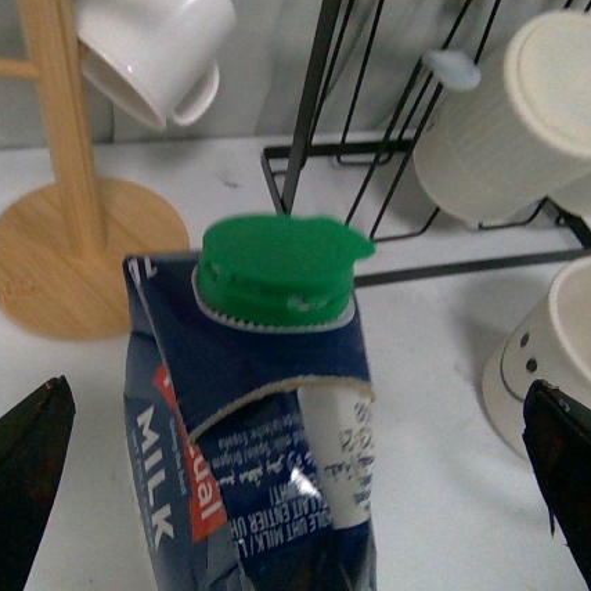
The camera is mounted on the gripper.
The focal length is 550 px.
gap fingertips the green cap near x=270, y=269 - 21 millimeters
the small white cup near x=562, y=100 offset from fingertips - right 136 millimeters, up 12 millimeters, forward 171 millimeters
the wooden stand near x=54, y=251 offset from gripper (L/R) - left 120 millimeters
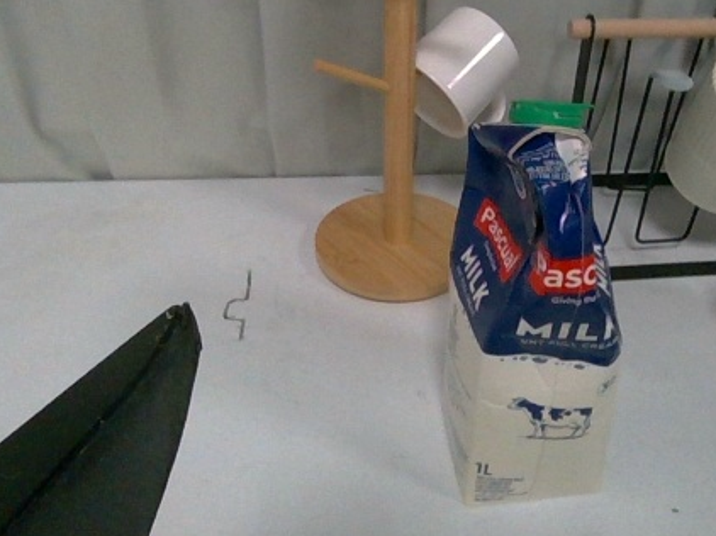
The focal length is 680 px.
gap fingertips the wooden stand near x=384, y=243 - 411 millimeters
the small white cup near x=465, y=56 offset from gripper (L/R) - right 36 millimeters
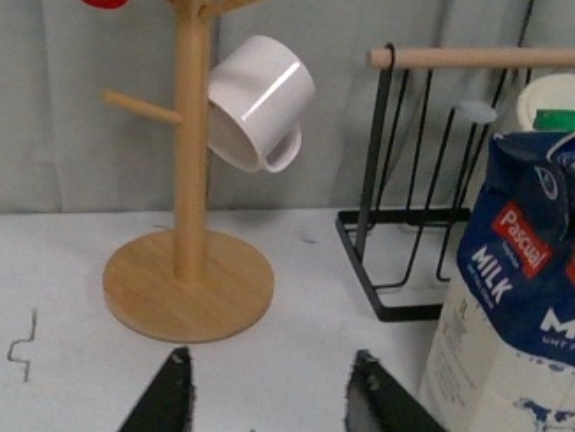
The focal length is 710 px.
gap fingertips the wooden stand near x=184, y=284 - 407 millimeters
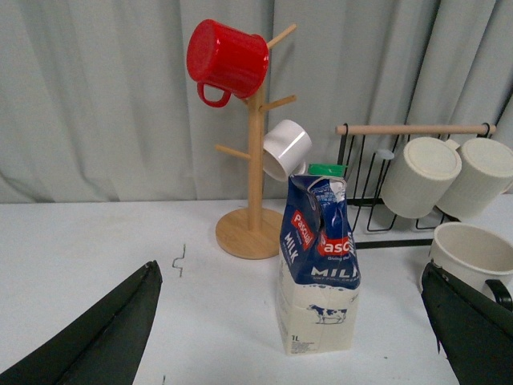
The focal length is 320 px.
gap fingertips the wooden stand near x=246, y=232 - 410 millimeters
